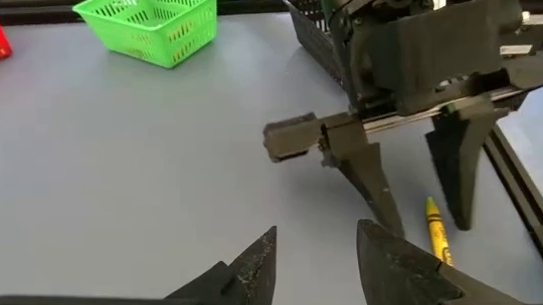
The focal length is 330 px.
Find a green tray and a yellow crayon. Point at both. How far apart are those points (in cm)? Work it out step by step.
Green tray: at (172, 20), depth: about 35.2 cm
Yellow crayon: at (435, 227), depth: about 21.6 cm
Difference in the image plane: about 30.2 cm
Depth difference = 35.2 - 21.6 = 13.6 cm
Distance = sqrt(difference in the image plane^2 + depth difference^2) = sqrt(30.2^2 + 13.6^2) = 33.1 cm
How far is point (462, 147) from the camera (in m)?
0.196
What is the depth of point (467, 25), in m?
0.138
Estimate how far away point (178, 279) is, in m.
0.212
